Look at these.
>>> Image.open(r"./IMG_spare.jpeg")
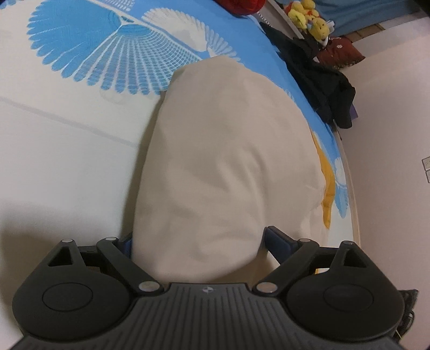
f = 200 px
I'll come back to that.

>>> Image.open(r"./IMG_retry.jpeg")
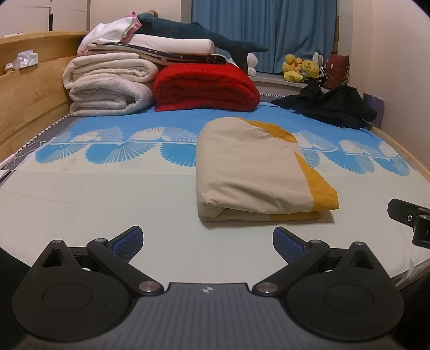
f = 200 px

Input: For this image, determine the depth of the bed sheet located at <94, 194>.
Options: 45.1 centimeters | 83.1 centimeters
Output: 45.1 centimeters
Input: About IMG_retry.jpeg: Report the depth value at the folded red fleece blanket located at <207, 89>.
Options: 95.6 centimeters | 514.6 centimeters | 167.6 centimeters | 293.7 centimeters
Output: 95.6 centimeters
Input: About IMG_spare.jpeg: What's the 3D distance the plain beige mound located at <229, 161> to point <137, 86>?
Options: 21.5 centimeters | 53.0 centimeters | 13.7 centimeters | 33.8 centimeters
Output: 13.7 centimeters
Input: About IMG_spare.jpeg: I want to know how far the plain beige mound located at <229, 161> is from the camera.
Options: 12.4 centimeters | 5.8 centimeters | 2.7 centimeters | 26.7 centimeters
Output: 12.4 centimeters
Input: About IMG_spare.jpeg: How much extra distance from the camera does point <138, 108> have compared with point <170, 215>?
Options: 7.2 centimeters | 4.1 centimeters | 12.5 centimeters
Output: 7.2 centimeters
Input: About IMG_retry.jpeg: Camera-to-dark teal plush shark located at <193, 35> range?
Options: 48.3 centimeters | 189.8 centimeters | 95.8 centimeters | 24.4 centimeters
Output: 95.8 centimeters
